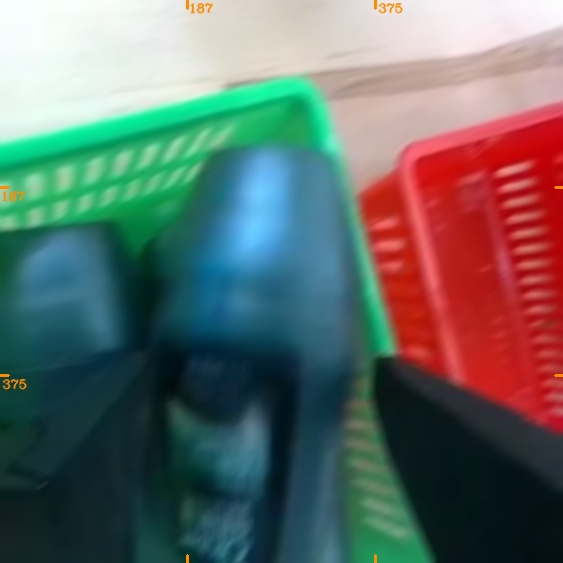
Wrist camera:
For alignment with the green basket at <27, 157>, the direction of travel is left.
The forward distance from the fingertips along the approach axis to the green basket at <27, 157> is 0.8 cm.
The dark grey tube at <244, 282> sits 2.4 cm from the gripper's fingertips.
